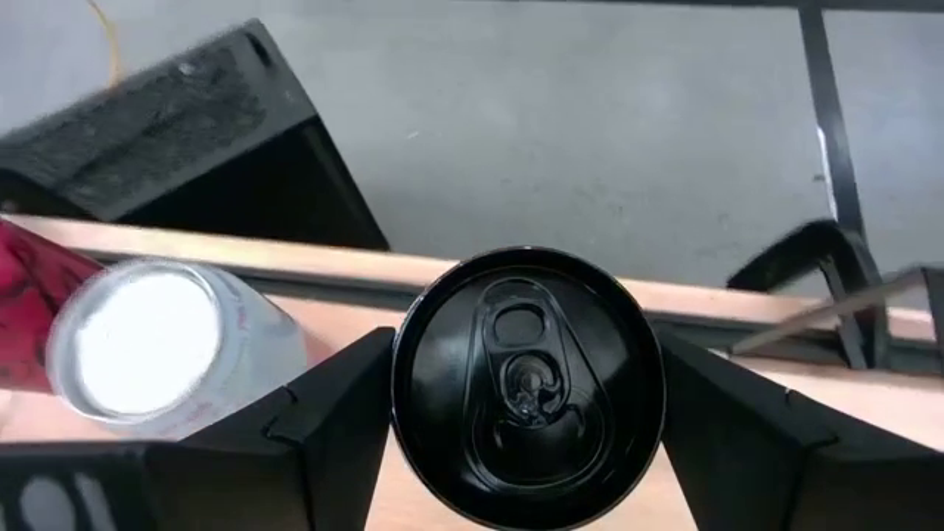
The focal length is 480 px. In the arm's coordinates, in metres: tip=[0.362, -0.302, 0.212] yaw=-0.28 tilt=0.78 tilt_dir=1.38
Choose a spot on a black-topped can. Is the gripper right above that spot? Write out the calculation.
Black-topped can: at (530, 373)
Where the gripper would land: (524, 349)
Offset right in the image: about 0.001 m
Offset up in the image: about -0.007 m
Image right, in the arm's axes = (cos(yaw), sin(yaw)) = (cos(-0.28), sin(-0.28)) = (0.961, -0.276)
Image up, in the arm's axes = (-sin(yaw), cos(yaw)) = (0.276, 0.961)
Move = offset right * image right + offset up * image up = 0.001 * (0.961, -0.276) + (-0.007) * (0.276, 0.961) = (-0.001, -0.007) m
Goal = tip + move = (0.362, -0.302) + (-0.001, -0.007) = (0.361, -0.309) m
Length of the move = sqrt((-0.001)^2 + (-0.007)^2) = 0.007 m
Lined up (within 0.02 m)? 0.007 < 0.02, so yes
